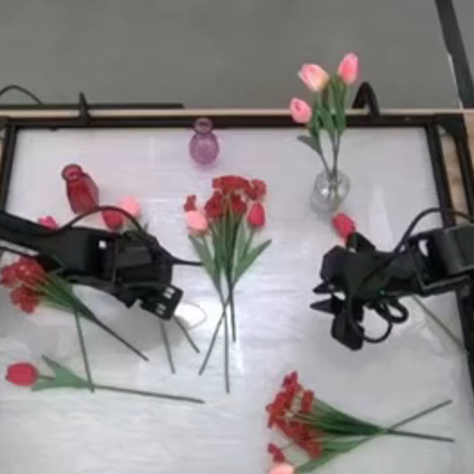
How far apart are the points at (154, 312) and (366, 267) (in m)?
0.357
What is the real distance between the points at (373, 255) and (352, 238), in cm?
16.0
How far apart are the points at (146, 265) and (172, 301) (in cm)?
11.9
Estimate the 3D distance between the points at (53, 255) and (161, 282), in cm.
16.0
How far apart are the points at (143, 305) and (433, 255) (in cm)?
47.0
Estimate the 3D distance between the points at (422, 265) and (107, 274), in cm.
43.0
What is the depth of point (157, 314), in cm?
92.0
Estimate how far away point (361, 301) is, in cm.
84.8
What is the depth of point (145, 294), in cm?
95.6
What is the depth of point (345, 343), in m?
0.823
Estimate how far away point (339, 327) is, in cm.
81.5
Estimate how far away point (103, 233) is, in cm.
83.6
